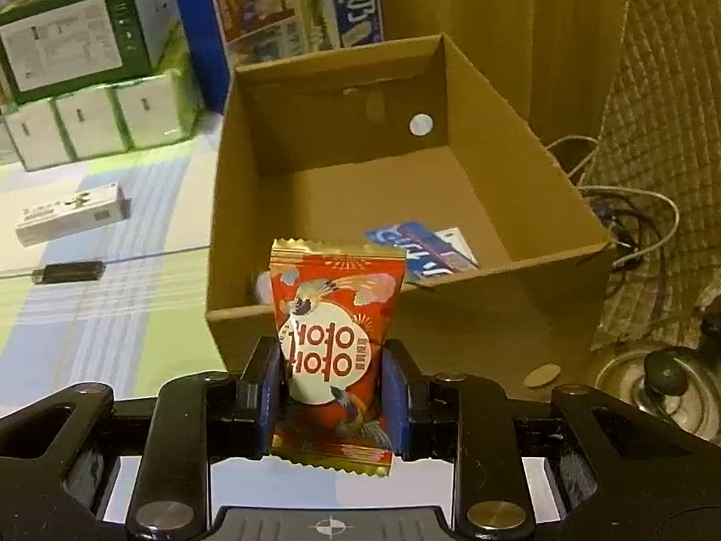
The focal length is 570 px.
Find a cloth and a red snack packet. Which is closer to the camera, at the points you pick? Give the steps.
Cloth: at (719, 111), depth ≈ 62.4 cm
Red snack packet: at (332, 295), depth ≈ 14.3 cm
Depths: 14.3 < 62.4
Answer: red snack packet
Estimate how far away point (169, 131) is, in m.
0.69
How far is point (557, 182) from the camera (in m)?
0.33
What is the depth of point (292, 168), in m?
0.60
